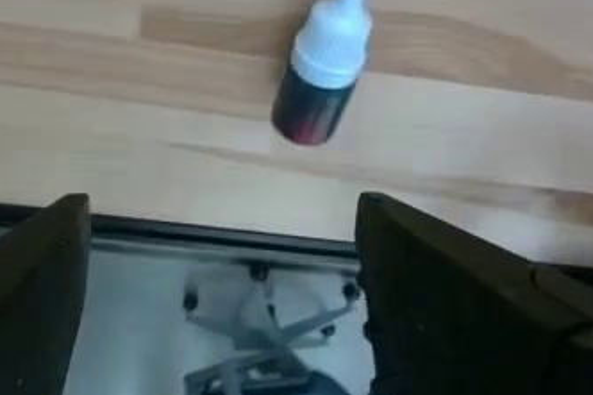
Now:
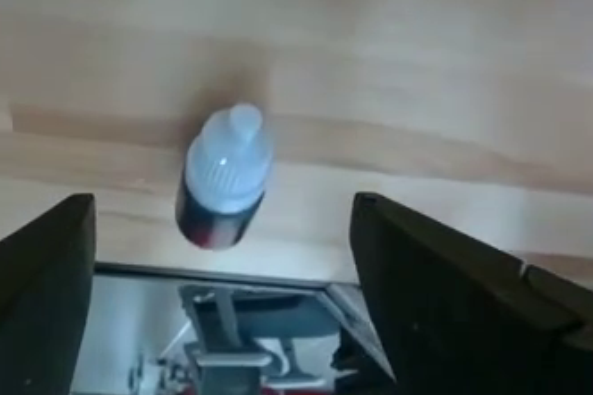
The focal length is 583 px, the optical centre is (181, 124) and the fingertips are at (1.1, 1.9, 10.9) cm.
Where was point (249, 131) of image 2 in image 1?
[356, 4]
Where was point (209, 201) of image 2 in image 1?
[317, 76]
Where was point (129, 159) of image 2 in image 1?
[233, 72]
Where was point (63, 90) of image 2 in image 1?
out of view
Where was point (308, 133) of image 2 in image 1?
[385, 32]
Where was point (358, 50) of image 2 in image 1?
out of view
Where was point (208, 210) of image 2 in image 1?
[315, 88]
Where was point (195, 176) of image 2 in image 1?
[306, 56]
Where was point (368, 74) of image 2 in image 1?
out of view
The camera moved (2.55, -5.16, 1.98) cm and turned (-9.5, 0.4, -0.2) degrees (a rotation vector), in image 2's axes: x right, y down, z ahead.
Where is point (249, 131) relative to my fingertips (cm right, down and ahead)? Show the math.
In image 1: (356, 4)
Lens distortion: small
Corrected for the turn = (356, 4) rotated by (9.5, -0.4, 0.2) degrees = (361, -100)
Parallax in y = -100 - 131 = -231 px
Pixels from centre = -100 - 124 = -224 px
Depth = (focal length * move down - pixels from centre * move ahead) / parallax = (583 * (-5.16) - (-224) * 1.98) / (-231) = (-3008.28 - (-443.52)) / (-231) = -2564.76 / (-231) = 11.1 cm
Right of the camera = (x - centre x) * depth / focal length = (249 - 181) * 11.1 / 583 = 1.3 cm
Down from the camera = (y - centre y) * depth / focal length = (131 - 124) * 11.1 / 583 = 0.1 cm
From the fingertips = (right, down, depth) - fingertips = (1.3, 0.1, 11.1) - (1.1, 1.9, 10.9) = (0.2, -1.8, 0.2) cm
Between the fingers? maybe
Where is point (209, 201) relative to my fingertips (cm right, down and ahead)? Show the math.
In image 1: (317, 76)
Lens distortion: small
Corrected for the turn = (317, 76) rotated by (9.5, -0.4, 0.2) degrees = (317, -23)
Parallax in y = -23 - 201 = -224 px
Pixels from centre = -23 - 124 = -147 px
Depth = (focal length * move down - pixels from centre * move ahead) / parallax = (583 * (-5.16) - (-147) * 1.98) / (-224) = (-3008.28 - (-291.06)) / (-224) = -2717.22 / (-224) = 12.1 cm
Right of the camera = (x - centre x) * depth / focal length = (209 - 181) * 12.1 / 583 = 0.6 cm
Down from the camera = (y - centre y) * depth / focal length = (201 - 124) * 12.1 / 583 = 1.6 cm
From the fingertips = (right, down, depth) - fingertips = (0.6, 1.6, 12.1) - (1.1, 1.9, 10.9) = (-0.5, -0.3, 1.2) cm
Between the fingers? maybe
